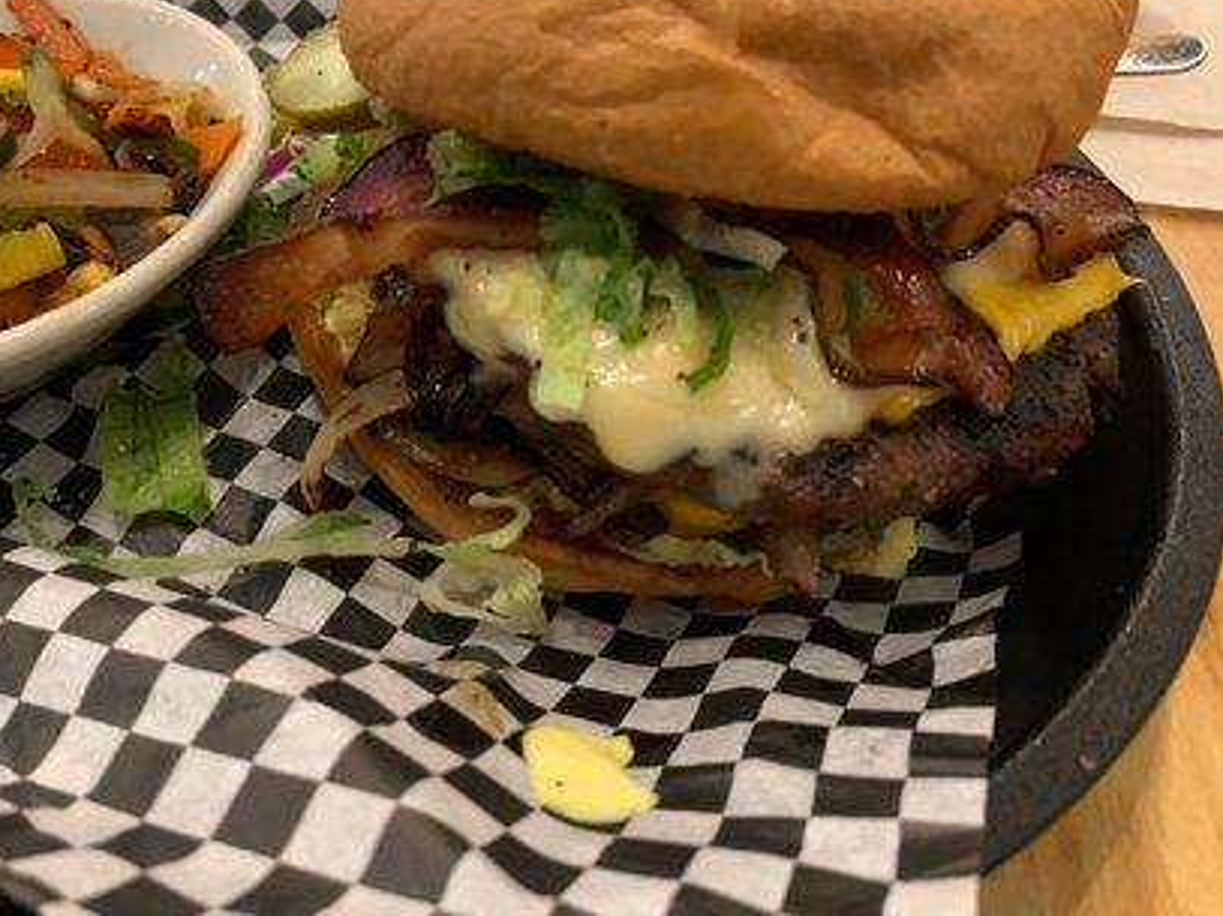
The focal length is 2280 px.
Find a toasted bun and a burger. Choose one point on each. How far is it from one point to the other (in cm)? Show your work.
Toasted bun: pixel (749, 1), depth: about 29.9 cm
Burger: pixel (710, 190), depth: about 30.3 cm
Difference in the image plane: about 2.5 cm
Depth difference = 30.3 - 29.9 = 0.4 cm
Distance = sqrt(difference in the image plane^2 + depth difference^2) = sqrt(2.5^2 + 0.4^2) = 2.5 cm
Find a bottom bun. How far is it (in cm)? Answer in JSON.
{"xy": [548, 554], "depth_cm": 32.7}
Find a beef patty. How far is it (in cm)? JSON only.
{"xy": [875, 454], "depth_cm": 31.6}
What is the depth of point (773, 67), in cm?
30.1
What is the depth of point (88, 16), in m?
0.412
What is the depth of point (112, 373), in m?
0.378
